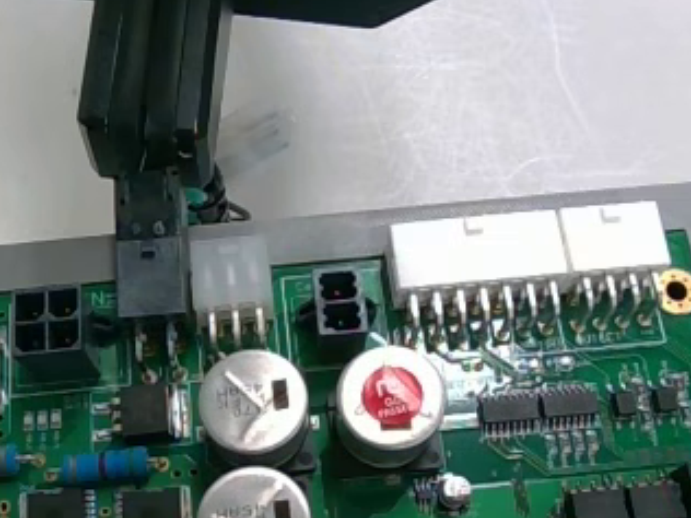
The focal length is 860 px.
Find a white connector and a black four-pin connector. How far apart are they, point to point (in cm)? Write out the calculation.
White connector: pixel (230, 276), depth ≈ 15.3 cm
Black four-pin connector: pixel (60, 328), depth ≈ 14.6 cm
Gap in the image plane ≈ 3.0 cm
Depth gap = 15.3 - 14.6 = 0.7 cm
Total distance = sqrt(gap in the image plane^2 + depth gap^2) = sqrt(3.0^2 + 0.7^2) = 3.1 cm
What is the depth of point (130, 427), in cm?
15.0
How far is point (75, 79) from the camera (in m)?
0.363
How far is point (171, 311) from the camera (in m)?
0.146
